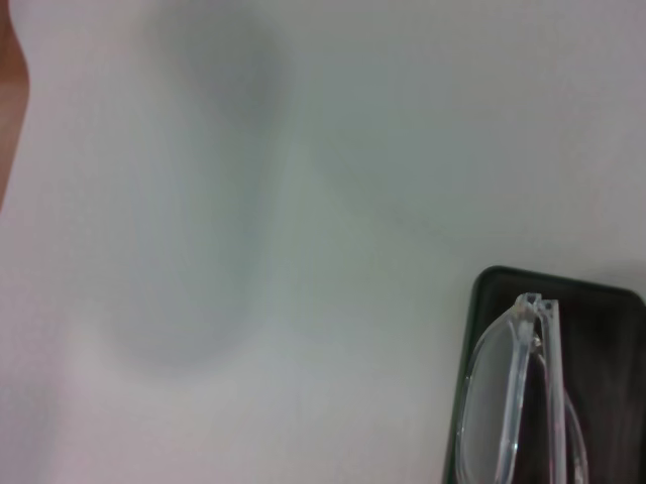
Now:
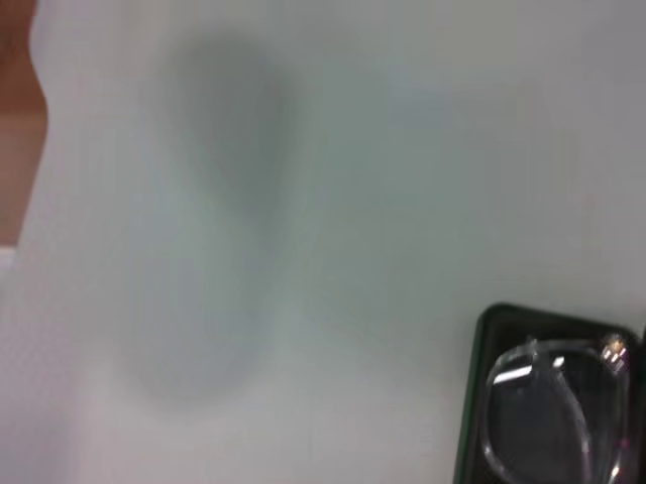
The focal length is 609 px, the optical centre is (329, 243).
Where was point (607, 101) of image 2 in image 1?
[608, 51]
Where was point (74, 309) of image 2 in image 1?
[52, 275]
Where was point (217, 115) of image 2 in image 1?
[195, 73]
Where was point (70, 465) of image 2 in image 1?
[51, 432]
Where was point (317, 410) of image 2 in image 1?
[299, 377]
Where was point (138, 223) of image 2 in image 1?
[116, 187]
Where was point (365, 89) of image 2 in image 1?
[351, 42]
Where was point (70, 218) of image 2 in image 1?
[46, 183]
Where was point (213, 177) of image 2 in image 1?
[192, 139]
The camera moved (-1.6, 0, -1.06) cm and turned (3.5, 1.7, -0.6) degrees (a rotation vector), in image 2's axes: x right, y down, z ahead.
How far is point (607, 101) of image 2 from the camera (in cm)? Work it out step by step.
Same point in image 1: (608, 51)
Lens distortion: small
Corrected for the turn = (608, 51) rotated by (-3.5, -1.7, 0.6) degrees = (584, 96)
Disparity in x = 584 - 607 = -23 px
Pixels from centre = 584 - 329 = 255 px
Depth = (focal length × move right - pixels from centre × move ahead) / disparity = (609 × (-1.6) - 255 × (-1.06)) / (-23) = (-974.4 - (-270.3)) / (-23) = -704.1 / (-23) = 30.6 cm
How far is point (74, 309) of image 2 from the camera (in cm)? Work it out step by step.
Same point in image 1: (52, 275)
Lens distortion: small
Corrected for the turn = (52, 275) rotated by (-3.5, -1.7, 0.6) degrees = (28, 310)
Disparity in x = 28 - 74 = -46 px
Pixels from centre = 28 - 329 = -301 px
Depth = (focal length × move right - pixels from centre × move ahead) / disparity = (609 × (-1.6) - (-301) × (-1.06)) / (-46) = (-974.4 - 319.06) / (-46) = -1293.46 / (-46) = 28.1 cm
